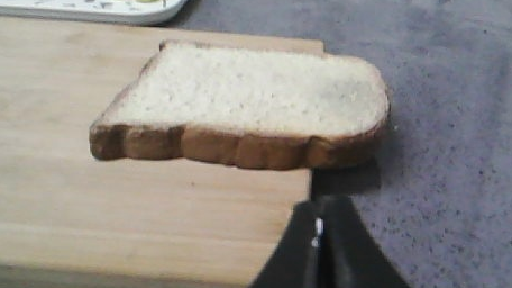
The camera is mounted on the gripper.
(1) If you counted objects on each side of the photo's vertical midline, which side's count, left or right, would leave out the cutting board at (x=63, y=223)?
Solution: right
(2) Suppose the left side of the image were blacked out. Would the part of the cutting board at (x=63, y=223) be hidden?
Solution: yes
